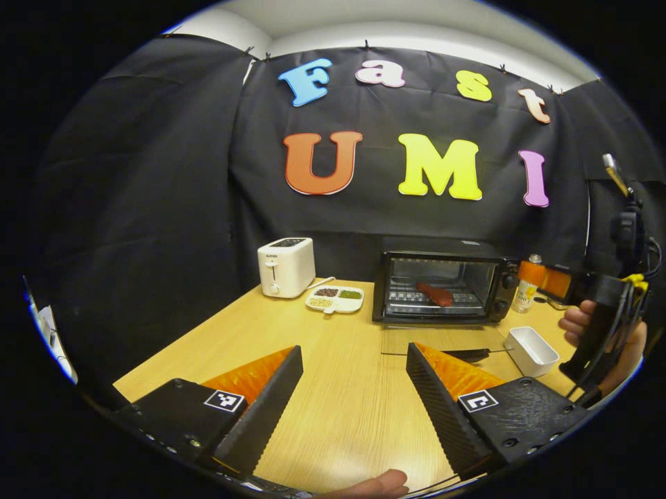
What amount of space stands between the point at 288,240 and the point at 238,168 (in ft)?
1.348

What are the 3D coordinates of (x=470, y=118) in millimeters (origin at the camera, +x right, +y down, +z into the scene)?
(544, -632, 633)

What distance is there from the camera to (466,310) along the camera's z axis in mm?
424

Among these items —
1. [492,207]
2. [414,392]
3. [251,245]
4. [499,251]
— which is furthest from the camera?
[251,245]

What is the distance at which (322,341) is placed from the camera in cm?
41.3

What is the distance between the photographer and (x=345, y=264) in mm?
812

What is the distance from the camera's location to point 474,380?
0.247 ft

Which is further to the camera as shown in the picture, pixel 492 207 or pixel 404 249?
pixel 492 207

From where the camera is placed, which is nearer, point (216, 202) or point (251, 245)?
point (216, 202)

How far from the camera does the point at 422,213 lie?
0.736 m

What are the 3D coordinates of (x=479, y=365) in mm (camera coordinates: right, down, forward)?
(257, 240, 281)

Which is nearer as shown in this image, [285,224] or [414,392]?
[414,392]

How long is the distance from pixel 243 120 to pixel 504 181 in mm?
1082

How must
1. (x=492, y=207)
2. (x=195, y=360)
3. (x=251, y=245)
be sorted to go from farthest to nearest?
(x=251, y=245) → (x=492, y=207) → (x=195, y=360)

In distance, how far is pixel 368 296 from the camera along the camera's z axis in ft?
2.021

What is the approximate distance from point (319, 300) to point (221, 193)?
0.580 meters

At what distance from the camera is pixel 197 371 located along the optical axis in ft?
0.927

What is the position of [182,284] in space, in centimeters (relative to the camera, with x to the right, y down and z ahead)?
(-52.8, 13.2, 63.2)

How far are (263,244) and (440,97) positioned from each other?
40.91 inches

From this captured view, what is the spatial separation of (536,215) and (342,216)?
81.2 cm

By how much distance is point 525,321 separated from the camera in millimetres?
378

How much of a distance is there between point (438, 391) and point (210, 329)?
49.7 centimetres

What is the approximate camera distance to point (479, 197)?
27.07 inches
